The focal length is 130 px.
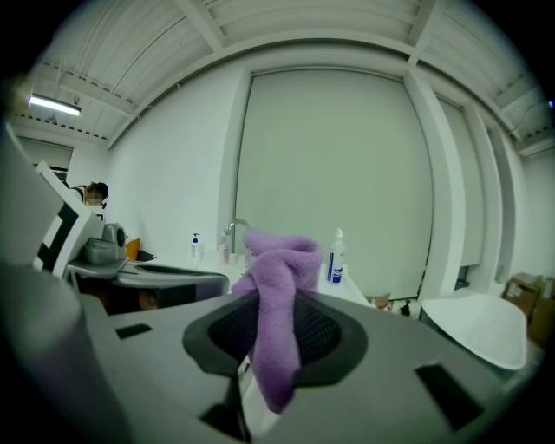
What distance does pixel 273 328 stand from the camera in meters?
0.089

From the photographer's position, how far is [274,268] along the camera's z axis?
99mm

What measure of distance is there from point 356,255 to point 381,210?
0.348 meters

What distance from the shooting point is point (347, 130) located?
0.764 metres

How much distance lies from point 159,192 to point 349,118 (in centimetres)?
165.5

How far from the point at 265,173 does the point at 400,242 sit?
3.548ft

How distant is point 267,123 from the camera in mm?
867

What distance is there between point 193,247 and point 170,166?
77.2 centimetres

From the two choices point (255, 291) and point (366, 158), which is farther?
point (366, 158)

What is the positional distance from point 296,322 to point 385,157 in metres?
1.118

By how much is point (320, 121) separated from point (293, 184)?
20.78 inches

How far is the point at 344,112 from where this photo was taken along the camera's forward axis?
756 millimetres

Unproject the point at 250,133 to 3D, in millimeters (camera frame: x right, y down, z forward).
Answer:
(-229, -702, 896)

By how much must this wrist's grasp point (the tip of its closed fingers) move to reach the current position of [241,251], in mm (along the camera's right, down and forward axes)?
(-268, 153, 810)

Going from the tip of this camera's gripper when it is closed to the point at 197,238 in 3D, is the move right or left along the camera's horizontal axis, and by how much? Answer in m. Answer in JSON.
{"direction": "left", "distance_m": 0.479}

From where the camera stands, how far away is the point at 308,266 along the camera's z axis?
10.6 cm

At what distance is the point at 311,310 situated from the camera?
0.074 m

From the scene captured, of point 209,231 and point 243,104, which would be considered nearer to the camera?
point 209,231

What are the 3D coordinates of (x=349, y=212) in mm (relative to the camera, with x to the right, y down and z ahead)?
(454, -70, 794)

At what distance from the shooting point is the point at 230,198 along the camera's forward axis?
88.3cm

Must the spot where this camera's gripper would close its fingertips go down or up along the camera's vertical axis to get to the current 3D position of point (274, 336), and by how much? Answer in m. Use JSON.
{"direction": "down", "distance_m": 0.038}

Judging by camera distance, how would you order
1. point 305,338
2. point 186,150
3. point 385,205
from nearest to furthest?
point 305,338
point 385,205
point 186,150

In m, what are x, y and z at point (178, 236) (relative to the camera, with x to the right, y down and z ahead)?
(-0.763, 0.096, 0.842)

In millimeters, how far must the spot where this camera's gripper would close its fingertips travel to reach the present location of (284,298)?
18

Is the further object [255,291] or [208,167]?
[208,167]

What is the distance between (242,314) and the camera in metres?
0.075

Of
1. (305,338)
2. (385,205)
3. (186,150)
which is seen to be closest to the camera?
(305,338)
